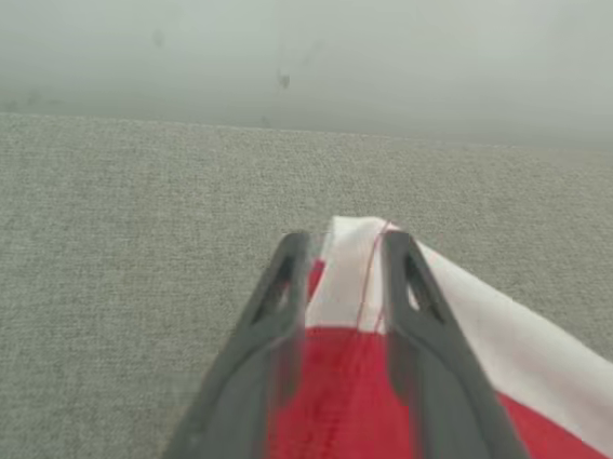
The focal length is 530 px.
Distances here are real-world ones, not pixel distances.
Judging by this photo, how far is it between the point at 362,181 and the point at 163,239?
0.085 metres

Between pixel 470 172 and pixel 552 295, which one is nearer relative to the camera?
pixel 552 295

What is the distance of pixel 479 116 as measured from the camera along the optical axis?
0.427 m

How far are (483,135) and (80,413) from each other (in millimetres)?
393

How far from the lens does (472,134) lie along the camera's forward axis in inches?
17.48

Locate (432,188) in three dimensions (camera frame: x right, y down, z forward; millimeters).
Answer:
(54, -18, 226)

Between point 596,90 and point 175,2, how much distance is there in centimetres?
33.5

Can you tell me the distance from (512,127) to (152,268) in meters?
0.368

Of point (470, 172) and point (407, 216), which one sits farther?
point (470, 172)

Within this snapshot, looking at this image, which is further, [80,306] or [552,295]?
[552,295]

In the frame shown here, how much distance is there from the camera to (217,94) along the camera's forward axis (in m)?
0.379

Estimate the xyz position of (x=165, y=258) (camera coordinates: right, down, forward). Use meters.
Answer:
(-0.045, 0.009, 0.173)

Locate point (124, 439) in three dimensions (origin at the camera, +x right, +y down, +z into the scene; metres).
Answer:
(-0.046, 0.052, 0.138)

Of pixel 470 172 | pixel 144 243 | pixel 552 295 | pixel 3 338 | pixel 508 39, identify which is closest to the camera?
pixel 3 338

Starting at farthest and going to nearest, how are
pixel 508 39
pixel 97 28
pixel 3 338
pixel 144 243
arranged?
pixel 508 39
pixel 97 28
pixel 144 243
pixel 3 338

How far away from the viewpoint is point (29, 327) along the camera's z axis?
151mm

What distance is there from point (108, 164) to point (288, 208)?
68mm

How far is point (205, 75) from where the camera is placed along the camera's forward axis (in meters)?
0.363

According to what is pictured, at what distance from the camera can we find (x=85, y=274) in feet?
0.539

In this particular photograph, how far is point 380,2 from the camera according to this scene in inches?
12.97

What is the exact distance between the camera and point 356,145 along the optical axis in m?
0.237

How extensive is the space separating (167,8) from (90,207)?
188 millimetres

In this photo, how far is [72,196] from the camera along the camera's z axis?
7.21 inches
